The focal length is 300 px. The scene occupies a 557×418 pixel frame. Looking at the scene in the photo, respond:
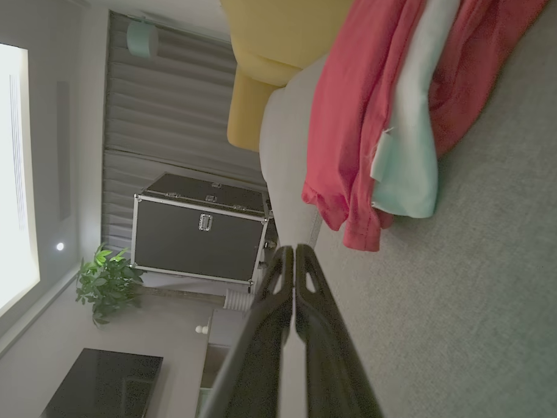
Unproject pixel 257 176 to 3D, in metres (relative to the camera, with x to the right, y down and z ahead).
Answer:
(-0.254, -0.395, 3.689)

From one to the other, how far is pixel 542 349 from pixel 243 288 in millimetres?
3812

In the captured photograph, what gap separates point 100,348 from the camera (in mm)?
2777

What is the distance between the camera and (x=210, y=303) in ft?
11.444

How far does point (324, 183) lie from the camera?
230 millimetres

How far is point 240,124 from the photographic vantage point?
2736 millimetres

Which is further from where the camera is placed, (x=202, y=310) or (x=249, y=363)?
(x=202, y=310)

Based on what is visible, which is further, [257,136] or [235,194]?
[235,194]

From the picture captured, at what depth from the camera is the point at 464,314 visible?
140 millimetres

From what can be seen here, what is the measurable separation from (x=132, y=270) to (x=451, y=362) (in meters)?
3.480

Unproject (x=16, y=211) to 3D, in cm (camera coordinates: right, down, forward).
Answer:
(-236.9, 2.2, 274.8)

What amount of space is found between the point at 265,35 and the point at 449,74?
0.983m

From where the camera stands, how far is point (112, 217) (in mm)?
3774

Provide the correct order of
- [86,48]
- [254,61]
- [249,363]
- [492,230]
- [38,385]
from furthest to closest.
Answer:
1. [86,48]
2. [38,385]
3. [254,61]
4. [492,230]
5. [249,363]

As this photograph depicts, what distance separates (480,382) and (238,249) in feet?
9.044

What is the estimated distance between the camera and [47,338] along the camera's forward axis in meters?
2.758

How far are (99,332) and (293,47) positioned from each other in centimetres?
318.3

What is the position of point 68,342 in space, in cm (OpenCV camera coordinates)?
(-197.0, 124.7, 276.4)

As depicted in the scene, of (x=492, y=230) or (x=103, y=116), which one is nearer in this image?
(x=492, y=230)

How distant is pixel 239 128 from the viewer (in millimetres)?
2749

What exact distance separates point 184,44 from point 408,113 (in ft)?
12.068

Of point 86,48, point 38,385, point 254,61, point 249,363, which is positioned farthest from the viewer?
point 86,48

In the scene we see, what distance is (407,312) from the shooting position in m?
0.181
